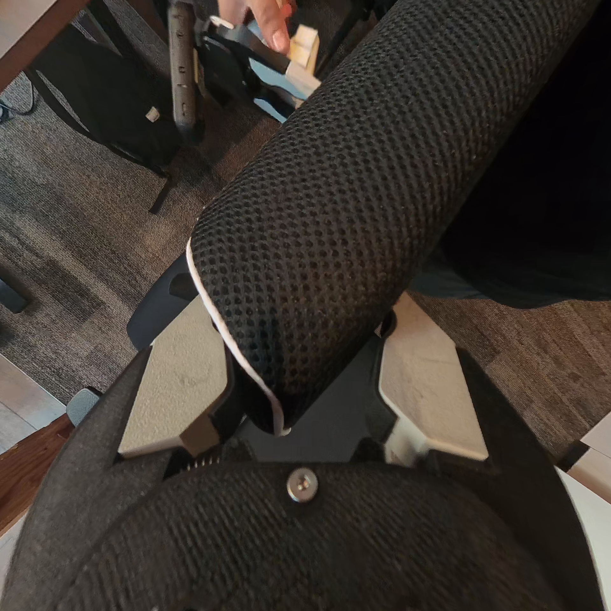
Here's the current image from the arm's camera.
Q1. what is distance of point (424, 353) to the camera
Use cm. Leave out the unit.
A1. 8.5

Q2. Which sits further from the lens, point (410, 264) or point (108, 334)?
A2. point (108, 334)

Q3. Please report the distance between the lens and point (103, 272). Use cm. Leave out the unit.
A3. 111.7

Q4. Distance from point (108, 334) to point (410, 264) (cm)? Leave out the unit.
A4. 140.7

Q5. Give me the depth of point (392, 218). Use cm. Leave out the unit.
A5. 8.2

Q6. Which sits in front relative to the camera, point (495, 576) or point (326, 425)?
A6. point (495, 576)

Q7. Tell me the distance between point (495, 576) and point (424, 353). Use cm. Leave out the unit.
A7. 5.4

